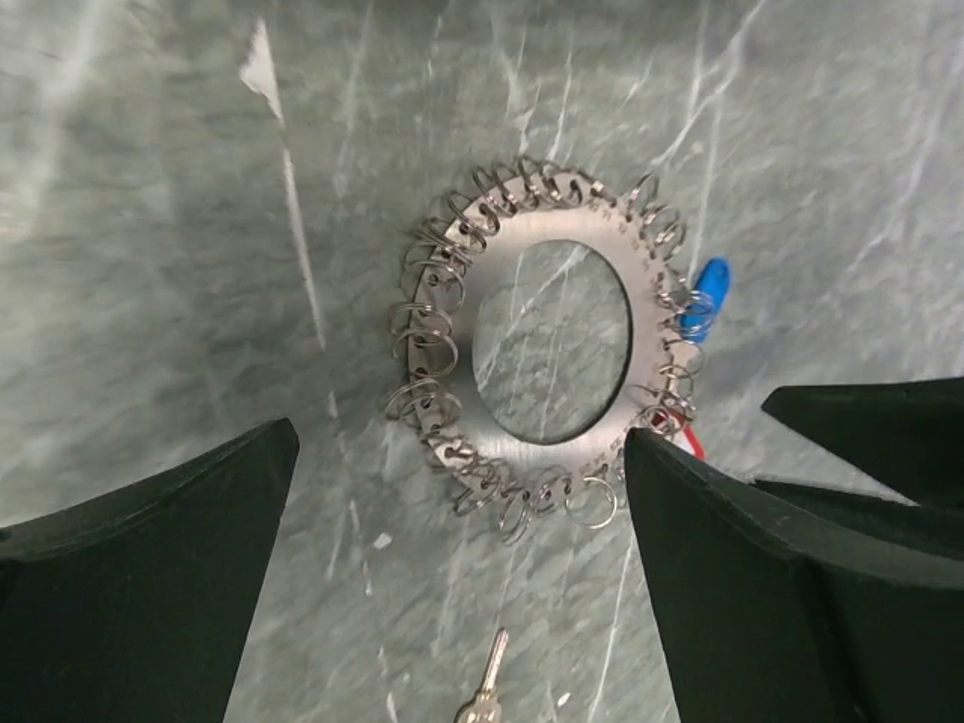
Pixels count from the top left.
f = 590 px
side offset from the fingertips to the blue-tagged key near (711, 286) ... Right: 12 cm.
fingers to the blue-tagged key near (711, 286) forward along the gripper's pointing direction ... 14 cm.
